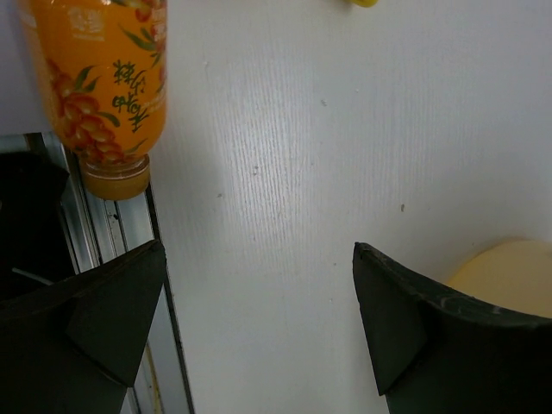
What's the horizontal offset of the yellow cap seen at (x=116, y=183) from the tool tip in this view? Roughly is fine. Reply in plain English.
For the yellow cap seen at (x=116, y=183): 9 centimetres left.

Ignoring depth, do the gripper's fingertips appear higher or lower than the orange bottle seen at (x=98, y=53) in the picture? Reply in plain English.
The gripper's fingertips are lower in the picture.

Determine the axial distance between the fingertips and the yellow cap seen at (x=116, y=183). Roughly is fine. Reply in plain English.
Roughly 6 centimetres.

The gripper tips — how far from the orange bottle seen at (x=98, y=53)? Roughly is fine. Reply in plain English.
Roughly 11 centimetres.

